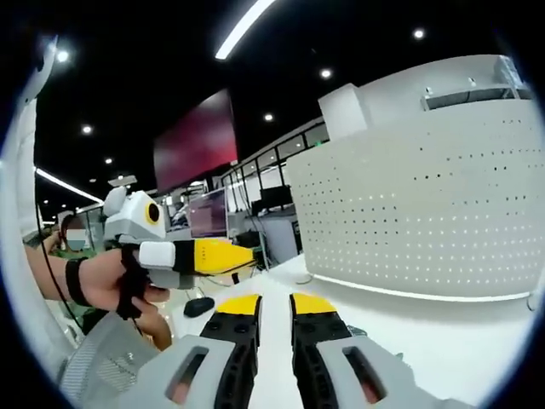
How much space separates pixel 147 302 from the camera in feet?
0.454

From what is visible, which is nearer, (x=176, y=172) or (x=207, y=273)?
(x=207, y=273)

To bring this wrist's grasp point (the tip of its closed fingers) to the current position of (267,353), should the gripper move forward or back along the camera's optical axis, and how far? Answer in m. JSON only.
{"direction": "forward", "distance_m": 0.127}

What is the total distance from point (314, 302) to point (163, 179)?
0.962 m

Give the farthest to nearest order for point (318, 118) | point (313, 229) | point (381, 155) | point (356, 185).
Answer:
point (318, 118) > point (313, 229) > point (356, 185) > point (381, 155)

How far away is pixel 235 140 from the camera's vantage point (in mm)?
617

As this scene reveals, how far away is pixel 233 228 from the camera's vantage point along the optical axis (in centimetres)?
518.6

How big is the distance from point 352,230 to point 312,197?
0.461 ft

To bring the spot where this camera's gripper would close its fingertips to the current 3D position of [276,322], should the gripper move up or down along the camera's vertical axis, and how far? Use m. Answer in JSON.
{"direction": "down", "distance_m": 0.194}

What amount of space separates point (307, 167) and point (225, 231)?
48.3cm

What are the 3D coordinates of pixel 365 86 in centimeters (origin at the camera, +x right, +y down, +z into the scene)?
(146.9, -202.9, 214.3)

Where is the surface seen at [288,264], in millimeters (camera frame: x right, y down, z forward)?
(50, 210, 683)

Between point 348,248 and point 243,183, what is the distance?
5.690m

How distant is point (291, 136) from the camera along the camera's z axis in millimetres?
4323

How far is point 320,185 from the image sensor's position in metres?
0.442

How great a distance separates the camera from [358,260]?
0.393 metres

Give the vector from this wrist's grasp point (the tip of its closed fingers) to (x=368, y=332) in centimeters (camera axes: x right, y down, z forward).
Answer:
(15.9, 16.8, 11.4)

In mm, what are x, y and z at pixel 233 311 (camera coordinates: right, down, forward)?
(-20, 49, 76)

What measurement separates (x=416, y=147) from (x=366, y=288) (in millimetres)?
346

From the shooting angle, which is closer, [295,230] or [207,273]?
[207,273]

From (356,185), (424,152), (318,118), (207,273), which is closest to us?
(207,273)

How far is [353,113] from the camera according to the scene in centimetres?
223.3

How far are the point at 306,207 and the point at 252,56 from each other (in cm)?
254.5

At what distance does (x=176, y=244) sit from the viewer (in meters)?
0.129

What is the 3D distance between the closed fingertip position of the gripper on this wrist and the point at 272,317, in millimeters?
311

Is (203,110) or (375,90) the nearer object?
(203,110)

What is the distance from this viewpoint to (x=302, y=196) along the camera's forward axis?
1.649 feet
